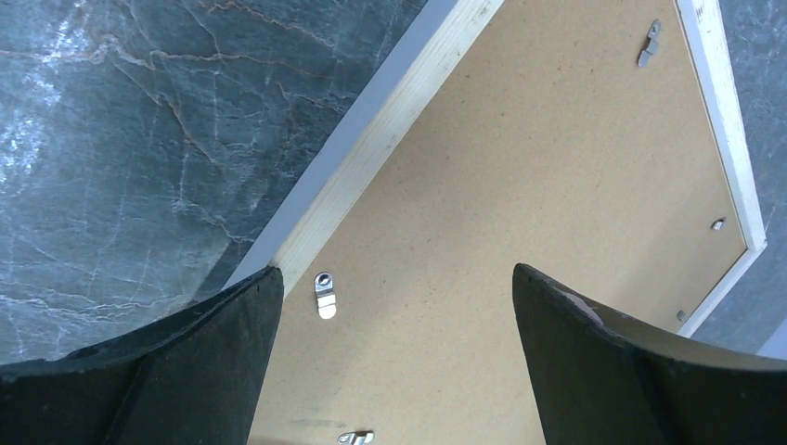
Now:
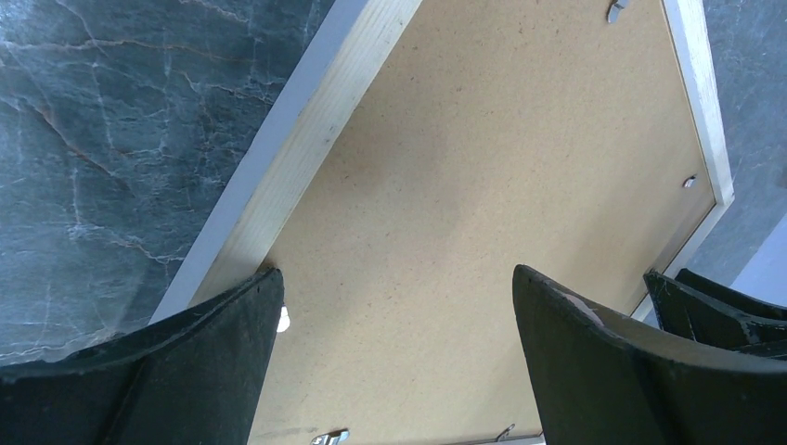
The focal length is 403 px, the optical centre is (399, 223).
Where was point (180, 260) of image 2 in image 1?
[251, 241]
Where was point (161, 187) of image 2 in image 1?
[246, 176]
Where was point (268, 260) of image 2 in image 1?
[325, 249]
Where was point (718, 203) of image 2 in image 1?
[749, 249]
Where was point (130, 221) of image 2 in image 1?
[219, 202]
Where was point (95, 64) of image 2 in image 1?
[216, 72]
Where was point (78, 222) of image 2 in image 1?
[180, 199]
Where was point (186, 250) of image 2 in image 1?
[257, 233]
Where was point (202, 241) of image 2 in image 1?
[273, 226]
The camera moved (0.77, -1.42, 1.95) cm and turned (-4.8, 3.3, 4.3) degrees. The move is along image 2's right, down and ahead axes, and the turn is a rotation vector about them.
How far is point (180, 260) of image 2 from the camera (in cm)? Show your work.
Match in image 1: (251, 241)
Lens distortion: small
Without the rotation = (251, 241) rotated by (4.8, -3.3, -4.3) degrees = (225, 219)
Disparity in x = 225 − 180 = 45 px
Pixels from centre = 225 − 399 = -174 px
Depth = (focal length × move right − pixels from centre × move ahead) ÷ disparity = (403 × 0.77 − (-174) × 1.95) ÷ 45 = (310.31 − (-339.3)) ÷ 45 = 649.61 ÷ 45 = 14.4 cm
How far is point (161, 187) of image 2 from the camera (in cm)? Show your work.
Match in image 1: (246, 176)
Lens distortion: small
Without the rotation = (246, 176) rotated by (4.8, -3.3, -4.3) degrees = (212, 153)
Disparity in x = 212 − 161 = 51 px
Pixels from centre = 212 − 399 = -187 px
Depth = (focal length × move right − pixels from centre × move ahead) ÷ disparity = (403 × 0.77 − (-187) × 1.95) ÷ 51 = (310.31 − (-364.65)) ÷ 51 = 674.96 ÷ 51 = 13.2 cm
